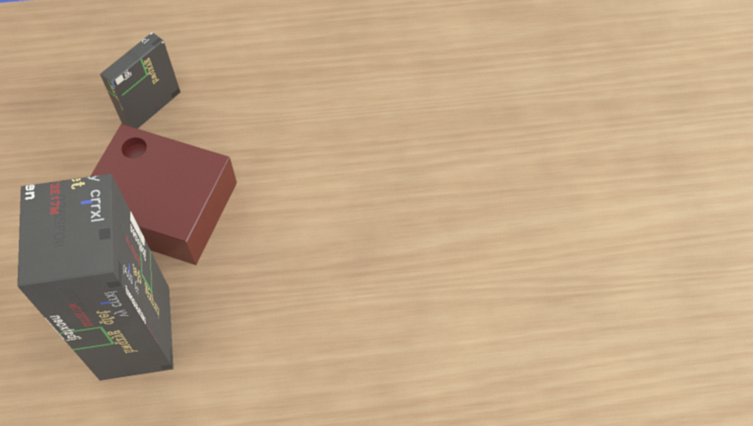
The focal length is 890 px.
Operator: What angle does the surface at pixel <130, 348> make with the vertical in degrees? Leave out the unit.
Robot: 0
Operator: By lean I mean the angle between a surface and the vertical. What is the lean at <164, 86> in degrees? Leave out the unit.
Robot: 0
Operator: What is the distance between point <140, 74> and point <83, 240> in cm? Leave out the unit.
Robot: 21
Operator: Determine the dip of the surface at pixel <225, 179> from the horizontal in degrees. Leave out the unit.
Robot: 90
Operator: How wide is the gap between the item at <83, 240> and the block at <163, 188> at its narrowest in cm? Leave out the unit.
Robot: 2
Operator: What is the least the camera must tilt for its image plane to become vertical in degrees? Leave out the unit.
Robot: 61
